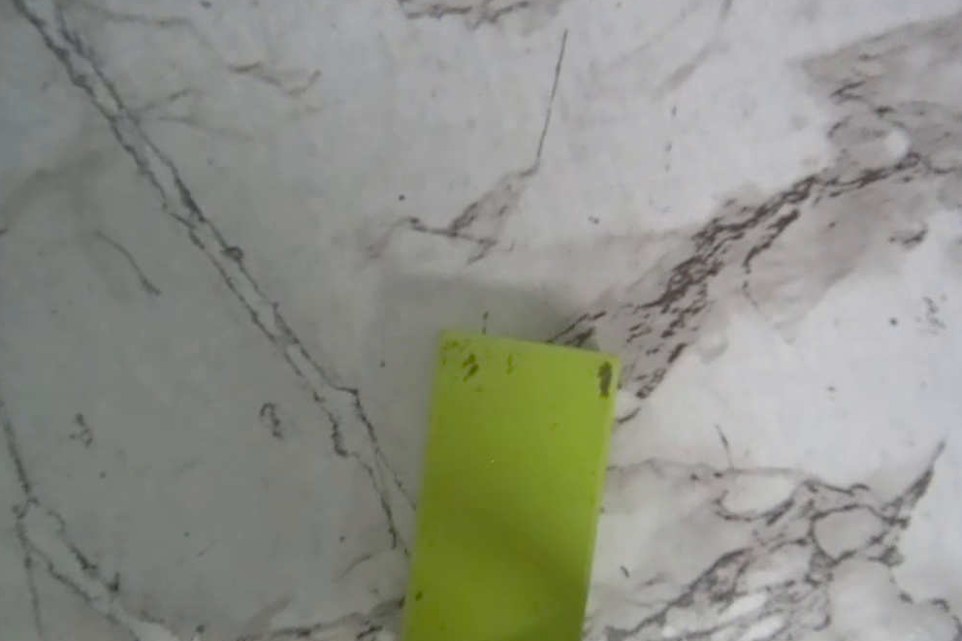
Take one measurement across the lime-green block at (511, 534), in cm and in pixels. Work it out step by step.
Real size ~ 2.8 cm
Opposite edges: (417, 522), (593, 545)
Apparent size = sqrt((593 - 417)**2 + (545 - 522)**2) = 177 px
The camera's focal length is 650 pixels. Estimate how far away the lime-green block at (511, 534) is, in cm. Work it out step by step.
Distance = focal length * real size / apparent size = 650 * 2.8 / 177 = 10.3 cm
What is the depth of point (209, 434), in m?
0.12
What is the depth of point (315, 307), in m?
0.12
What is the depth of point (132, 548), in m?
0.12
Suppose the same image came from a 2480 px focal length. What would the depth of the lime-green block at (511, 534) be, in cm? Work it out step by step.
Distance = focal length * real size / apparent size = 2480 * 2.8 / 177 = 39.2 cm
